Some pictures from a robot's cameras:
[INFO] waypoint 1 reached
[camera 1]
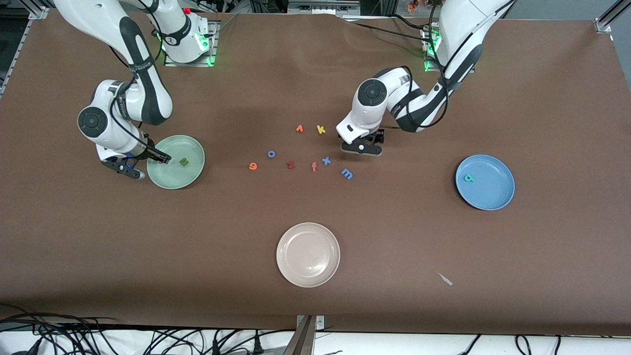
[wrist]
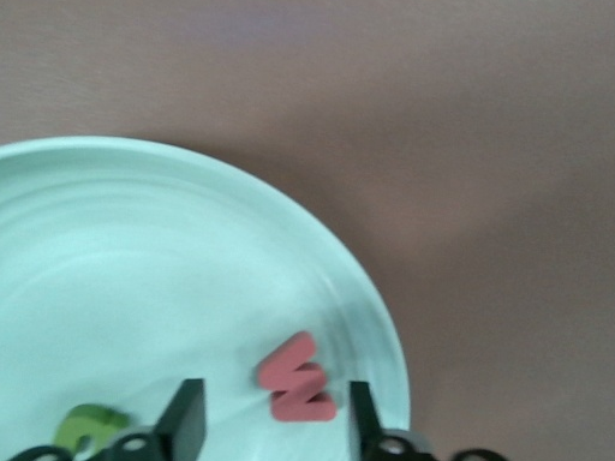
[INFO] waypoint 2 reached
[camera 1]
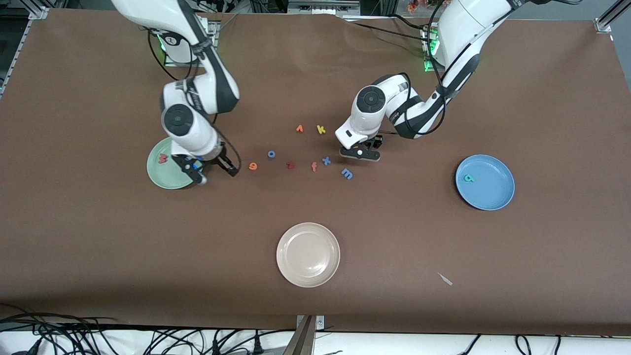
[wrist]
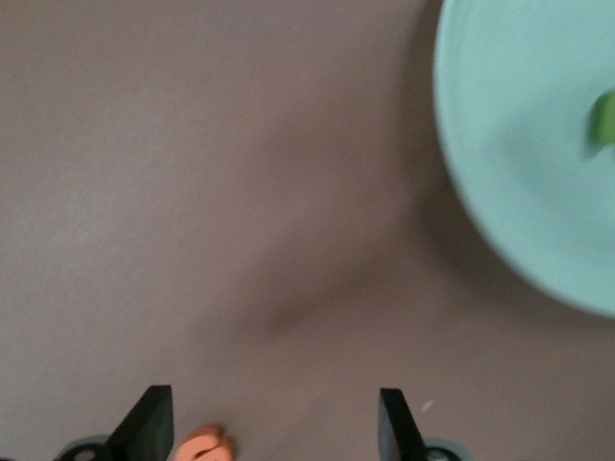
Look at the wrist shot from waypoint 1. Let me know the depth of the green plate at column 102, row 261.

About 16.1 centimeters.

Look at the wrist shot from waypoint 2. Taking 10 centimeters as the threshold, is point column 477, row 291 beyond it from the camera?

Yes.

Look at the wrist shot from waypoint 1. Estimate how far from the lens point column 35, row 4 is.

About 14.7 centimeters.

